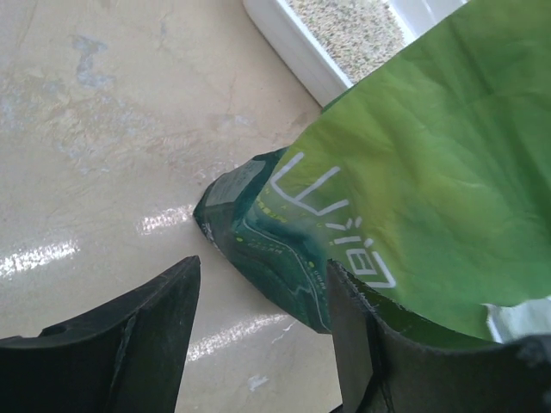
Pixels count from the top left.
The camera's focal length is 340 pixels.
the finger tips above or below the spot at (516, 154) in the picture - below
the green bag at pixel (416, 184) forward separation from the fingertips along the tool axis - 0.02 metres
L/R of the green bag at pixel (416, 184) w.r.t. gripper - right
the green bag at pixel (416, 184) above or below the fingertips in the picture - above
